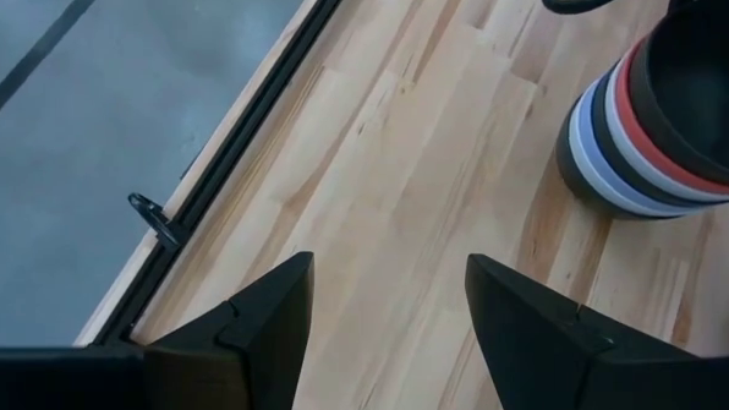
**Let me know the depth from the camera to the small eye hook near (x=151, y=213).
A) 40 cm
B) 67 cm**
A) 40 cm

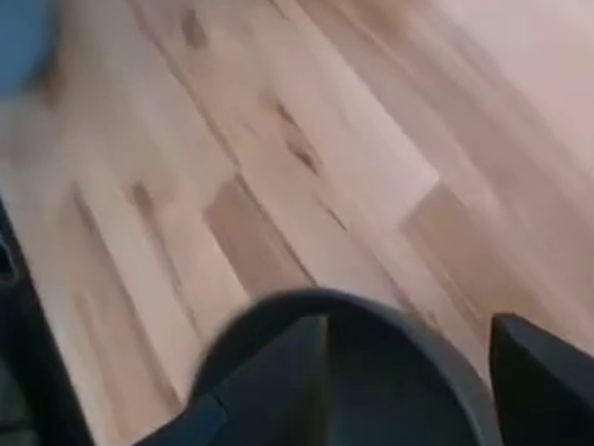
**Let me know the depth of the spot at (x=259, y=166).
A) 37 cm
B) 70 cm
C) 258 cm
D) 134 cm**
A) 37 cm

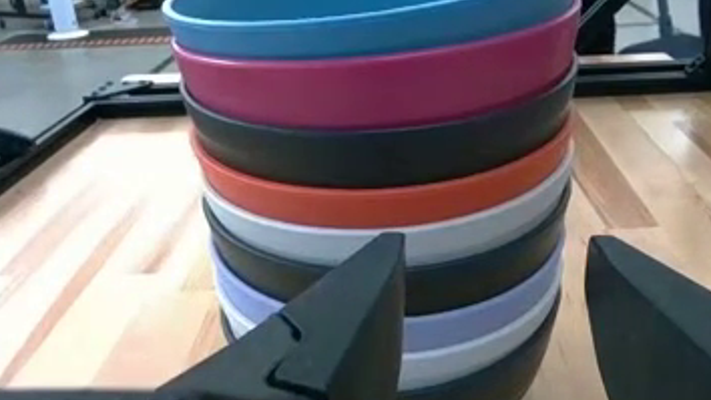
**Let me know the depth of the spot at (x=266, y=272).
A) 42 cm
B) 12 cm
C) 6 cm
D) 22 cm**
D) 22 cm

